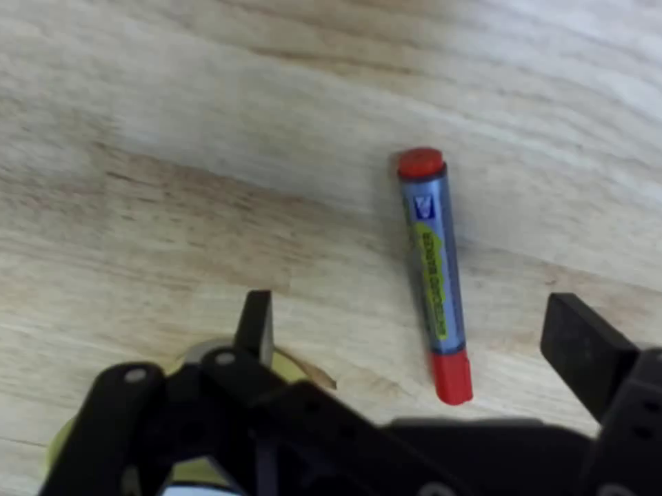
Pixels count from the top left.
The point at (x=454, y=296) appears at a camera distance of 22.8 cm.
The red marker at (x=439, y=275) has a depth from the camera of 22.1 cm.
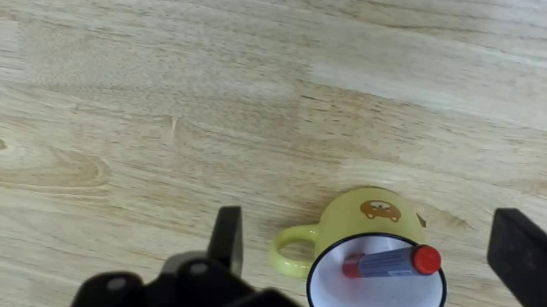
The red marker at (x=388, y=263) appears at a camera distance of 30.9 cm.
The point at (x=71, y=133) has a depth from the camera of 40.7 cm.
